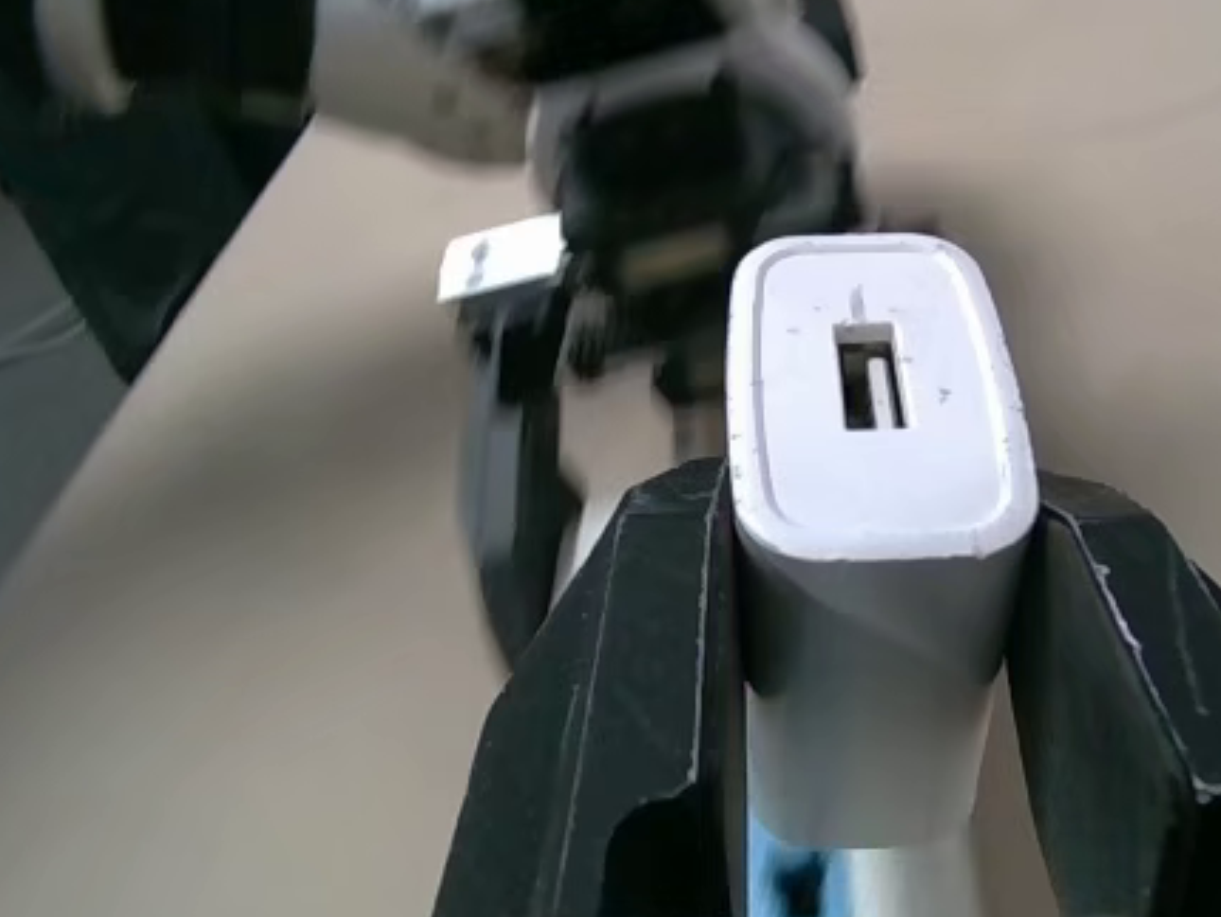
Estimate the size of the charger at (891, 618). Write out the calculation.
Actual size: about 5.7 cm
Opposite edges: (867, 235), (906, 845)
Size in pixels = sqrt((906 - 867)^2 + (845 - 235)^2) = 611 px
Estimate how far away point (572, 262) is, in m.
0.200
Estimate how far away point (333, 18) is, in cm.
23.9
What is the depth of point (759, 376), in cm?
9.1
